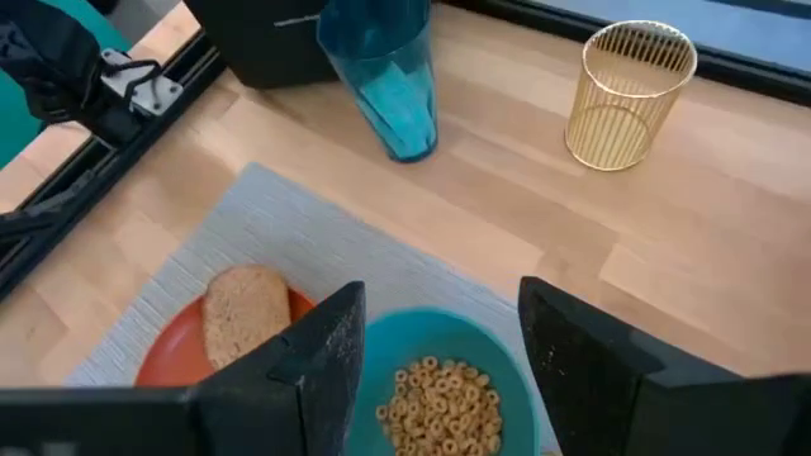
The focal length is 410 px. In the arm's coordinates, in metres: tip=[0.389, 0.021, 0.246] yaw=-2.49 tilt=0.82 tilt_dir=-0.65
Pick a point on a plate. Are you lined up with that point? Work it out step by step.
Plate: at (175, 366)
Spot straight below the gripper: (497, 368)
Offset right in the picture ≈ -0.288 m
Offset up in the picture ≈ 0.007 m
Picture right, in the arm's axes = (cos(yaw), sin(yaw)) = (cos(-2.49), sin(-2.49)) = (-0.795, -0.606)
Picture up, in the arm's axes = (-sin(yaw), cos(yaw)) = (0.606, -0.795)
Move = offset right · picture right + offset up · picture up = -0.288 · (-0.795, -0.606) + 0.007 · (0.606, -0.795) = (0.233, 0.169) m
Target = tip + move = (0.389, 0.021) + (0.233, 0.169) = (0.622, 0.190) m
Length of the move = √(0.233² + 0.169²) = 0.288 m
Lined up (within 0.02 m)? 0.288 ≥ 0.02, so no
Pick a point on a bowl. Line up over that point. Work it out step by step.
Bowl: at (421, 331)
Spot straight below the gripper: (497, 368)
Offset right in the picture ≈ -0.055 m
Offset up in the picture ≈ 0.028 m
Picture right, in the arm's axes = (cos(yaw), sin(yaw)) = (cos(-2.49), sin(-2.49)) = (-0.795, -0.606)
Picture up, in the arm's axes = (-sin(yaw), cos(yaw)) = (0.606, -0.795)
Move = offset right · picture right + offset up · picture up = -0.055 · (-0.795, -0.606) + 0.028 · (0.606, -0.795) = (0.061, 0.011) m
Target = tip + move = (0.389, 0.021) + (0.061, 0.011) = (0.450, 0.032) m
Length of the move = √(0.061² + 0.011²) = 0.062 m
Lined up before the move (within 0.02 m)? 0.062 ≥ 0.02, so no
